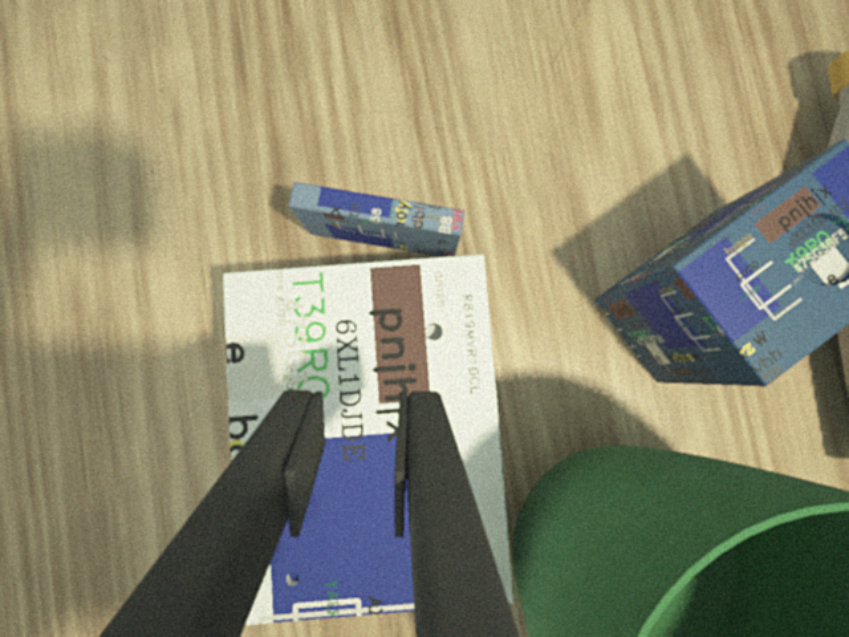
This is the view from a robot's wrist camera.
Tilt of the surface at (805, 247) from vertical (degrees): 90
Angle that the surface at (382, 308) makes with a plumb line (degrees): 90
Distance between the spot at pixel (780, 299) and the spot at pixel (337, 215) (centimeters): 15.3
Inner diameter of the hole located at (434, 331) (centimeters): 0.7
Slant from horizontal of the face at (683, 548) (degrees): 90
